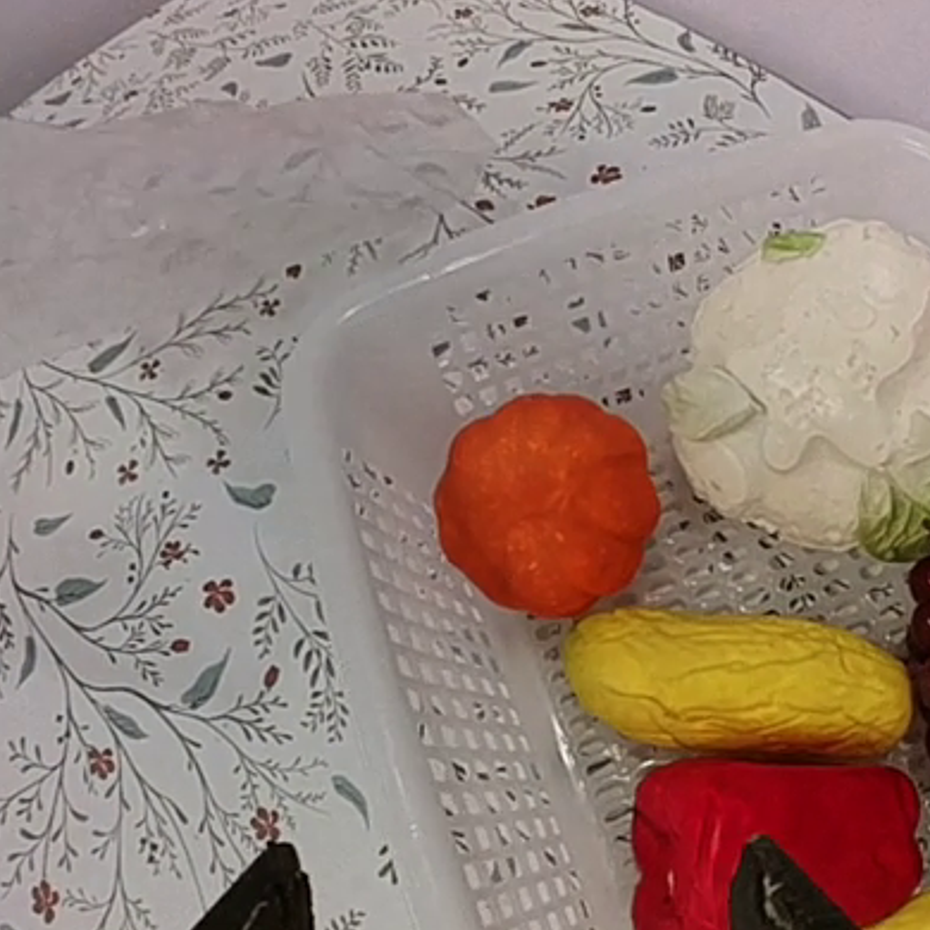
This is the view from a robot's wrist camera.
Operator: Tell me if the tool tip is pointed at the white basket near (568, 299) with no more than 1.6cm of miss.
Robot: No
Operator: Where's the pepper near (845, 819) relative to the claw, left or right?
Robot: Right
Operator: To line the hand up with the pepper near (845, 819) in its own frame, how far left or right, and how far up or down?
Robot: 9.7cm right and 9.3cm down
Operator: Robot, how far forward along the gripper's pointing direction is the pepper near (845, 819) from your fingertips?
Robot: 8.0cm
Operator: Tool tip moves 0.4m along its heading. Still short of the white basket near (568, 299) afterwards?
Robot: No
